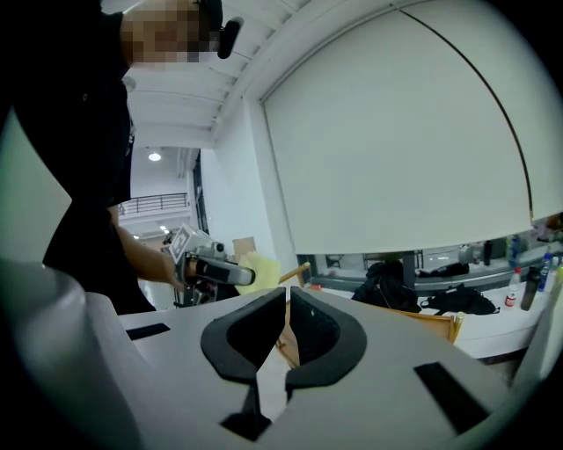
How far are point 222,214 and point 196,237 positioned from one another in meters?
1.959

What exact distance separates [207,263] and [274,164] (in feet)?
4.057

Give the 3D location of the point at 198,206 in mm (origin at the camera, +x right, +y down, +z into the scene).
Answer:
(-3896, -761, 5175)

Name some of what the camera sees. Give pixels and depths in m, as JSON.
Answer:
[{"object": "cloth", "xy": [257, 268], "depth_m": 0.190}]

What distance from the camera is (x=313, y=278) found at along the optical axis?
1271 millimetres

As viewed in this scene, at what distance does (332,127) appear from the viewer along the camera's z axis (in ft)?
2.583

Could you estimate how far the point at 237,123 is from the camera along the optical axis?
1.322m

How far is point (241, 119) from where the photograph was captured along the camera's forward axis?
1.241 m

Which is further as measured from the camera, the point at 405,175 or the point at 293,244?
the point at 293,244

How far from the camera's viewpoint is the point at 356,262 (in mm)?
1675

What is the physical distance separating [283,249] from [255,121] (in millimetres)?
1332

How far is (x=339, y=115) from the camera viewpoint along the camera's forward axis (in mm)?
727

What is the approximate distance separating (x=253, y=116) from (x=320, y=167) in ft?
3.223

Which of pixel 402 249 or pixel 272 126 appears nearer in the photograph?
pixel 402 249

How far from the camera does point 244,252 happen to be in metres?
1.555

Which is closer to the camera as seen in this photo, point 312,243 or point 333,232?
point 333,232

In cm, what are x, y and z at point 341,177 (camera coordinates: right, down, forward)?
(35.7, -30.5, 81.3)

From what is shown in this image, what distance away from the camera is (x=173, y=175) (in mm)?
5315
